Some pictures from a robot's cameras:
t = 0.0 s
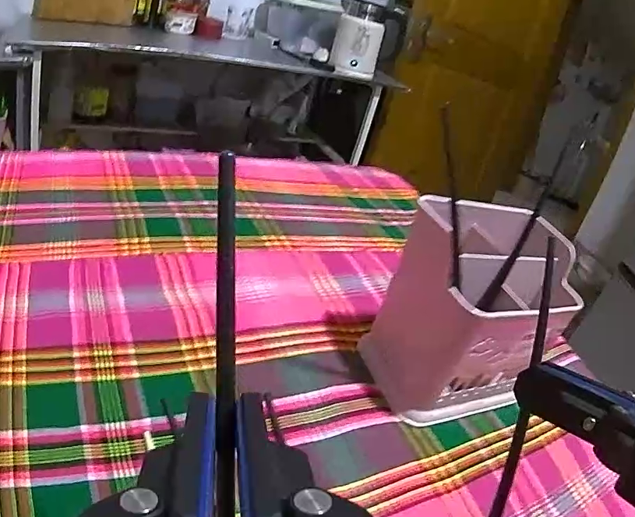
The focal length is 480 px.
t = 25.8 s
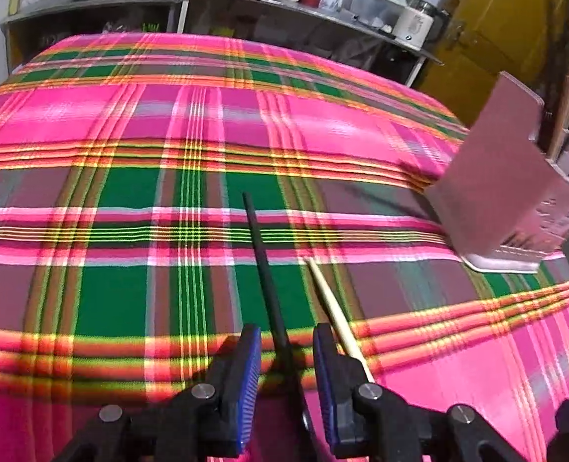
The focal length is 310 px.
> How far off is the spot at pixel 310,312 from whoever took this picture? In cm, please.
15 centimeters
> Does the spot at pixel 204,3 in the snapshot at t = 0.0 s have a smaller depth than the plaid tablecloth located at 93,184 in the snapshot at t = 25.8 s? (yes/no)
no
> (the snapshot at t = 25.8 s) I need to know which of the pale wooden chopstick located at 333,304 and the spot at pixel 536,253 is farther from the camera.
the spot at pixel 536,253
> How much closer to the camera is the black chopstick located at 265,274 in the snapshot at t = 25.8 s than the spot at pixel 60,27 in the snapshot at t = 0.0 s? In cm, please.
97 centimeters
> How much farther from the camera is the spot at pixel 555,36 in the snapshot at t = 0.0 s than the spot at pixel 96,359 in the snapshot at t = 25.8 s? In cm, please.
168 centimeters
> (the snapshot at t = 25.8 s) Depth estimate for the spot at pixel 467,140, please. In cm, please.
22 centimeters
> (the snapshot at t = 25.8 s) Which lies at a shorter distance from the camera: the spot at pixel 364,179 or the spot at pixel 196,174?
the spot at pixel 196,174
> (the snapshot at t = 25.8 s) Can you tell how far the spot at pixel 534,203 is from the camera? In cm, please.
16 centimeters
